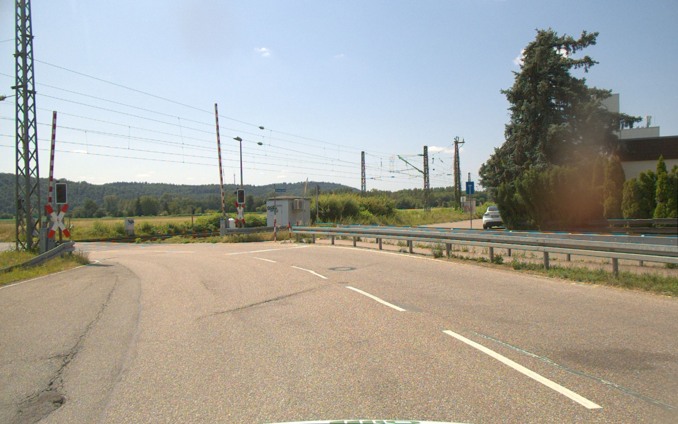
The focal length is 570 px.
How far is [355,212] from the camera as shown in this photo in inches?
1708

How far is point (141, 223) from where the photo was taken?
5102cm

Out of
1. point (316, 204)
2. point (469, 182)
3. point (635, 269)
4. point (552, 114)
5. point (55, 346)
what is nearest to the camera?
point (55, 346)

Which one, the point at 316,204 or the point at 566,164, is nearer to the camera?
the point at 566,164

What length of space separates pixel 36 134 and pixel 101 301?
16001mm

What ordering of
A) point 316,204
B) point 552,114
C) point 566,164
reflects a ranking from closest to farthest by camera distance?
point 566,164
point 552,114
point 316,204

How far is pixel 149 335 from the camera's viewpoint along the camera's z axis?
7175 millimetres

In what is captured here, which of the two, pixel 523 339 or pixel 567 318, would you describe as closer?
pixel 523 339

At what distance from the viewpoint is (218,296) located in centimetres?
1054

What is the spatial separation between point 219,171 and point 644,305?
2628 cm

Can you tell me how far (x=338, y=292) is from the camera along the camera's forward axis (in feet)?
35.5

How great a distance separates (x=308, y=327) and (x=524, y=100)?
2573cm

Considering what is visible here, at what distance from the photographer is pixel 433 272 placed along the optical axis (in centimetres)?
1386

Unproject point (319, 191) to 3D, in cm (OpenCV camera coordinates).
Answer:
(-154, -102, 3543)

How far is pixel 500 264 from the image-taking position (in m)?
14.8

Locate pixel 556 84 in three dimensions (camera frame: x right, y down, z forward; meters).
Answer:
(11.03, -6.14, 29.72)

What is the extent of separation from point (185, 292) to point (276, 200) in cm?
2567

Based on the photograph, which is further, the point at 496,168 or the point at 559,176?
the point at 496,168

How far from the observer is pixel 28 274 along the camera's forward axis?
15487mm

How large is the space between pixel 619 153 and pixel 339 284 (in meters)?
22.7

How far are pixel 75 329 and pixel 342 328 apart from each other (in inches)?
143

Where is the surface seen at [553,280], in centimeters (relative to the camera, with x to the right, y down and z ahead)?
(438, 145, 1198)

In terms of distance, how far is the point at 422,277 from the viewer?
42.1 ft
